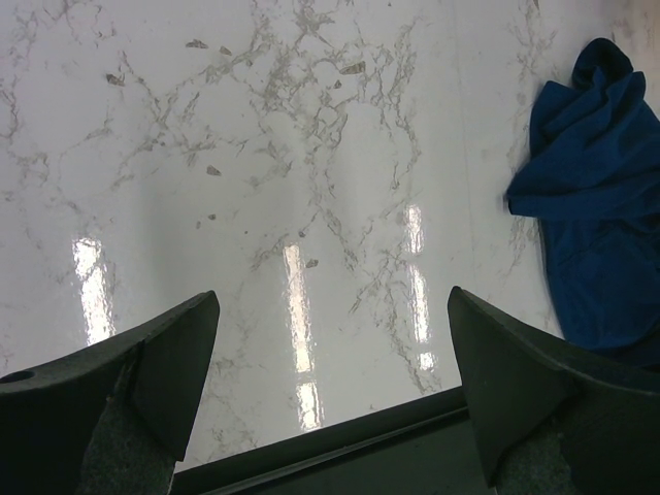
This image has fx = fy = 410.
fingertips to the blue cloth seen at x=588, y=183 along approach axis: 0.233 metres
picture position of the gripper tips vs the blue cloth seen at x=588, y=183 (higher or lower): lower
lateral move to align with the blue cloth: 0.261 metres to the right
